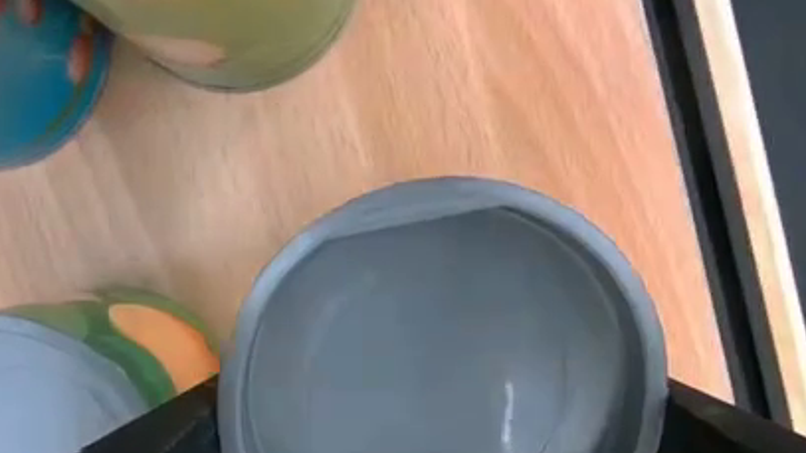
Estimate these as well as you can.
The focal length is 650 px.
Relative to my fingertips, how far to the side is the yellow-green can at 232,10? Give it in cm.
left: 4.0

Would the yellow-green can at 232,10 remain out ahead of the end effector after it moves 1 cm forward?
Yes

Is 2.4 cm more than the distance from the fingertips to the grey lid at 444,376?
Yes

How far should the fingers shift up or down, in the wrist frame, to be in line with the yellow-green can at 232,10? Give it in cm.
up: 6.4

